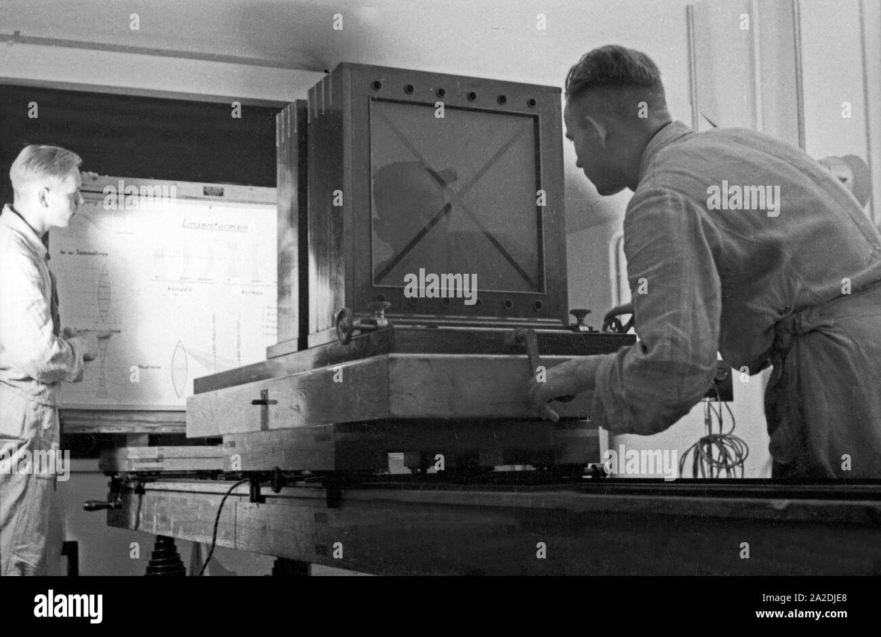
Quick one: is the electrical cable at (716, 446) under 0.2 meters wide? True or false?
True.
